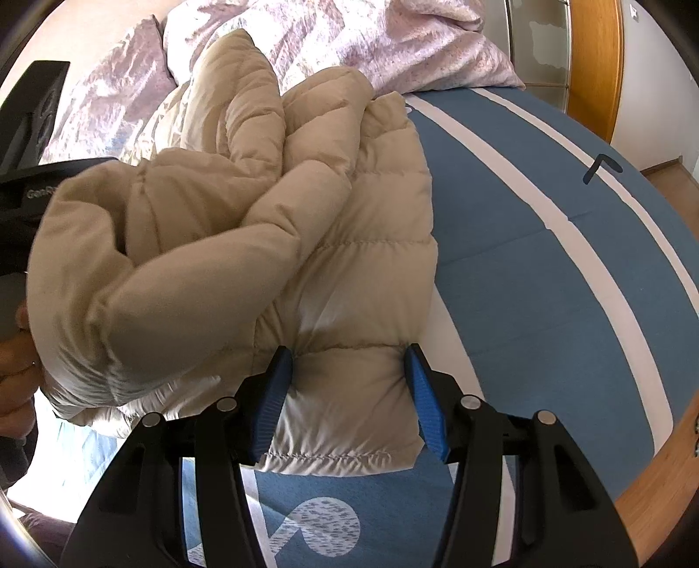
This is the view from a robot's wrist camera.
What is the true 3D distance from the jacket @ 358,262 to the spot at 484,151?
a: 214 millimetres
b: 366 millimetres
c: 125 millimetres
a

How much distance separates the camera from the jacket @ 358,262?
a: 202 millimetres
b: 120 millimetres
b

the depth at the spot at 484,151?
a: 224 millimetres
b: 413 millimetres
a

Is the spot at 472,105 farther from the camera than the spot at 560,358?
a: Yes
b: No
a

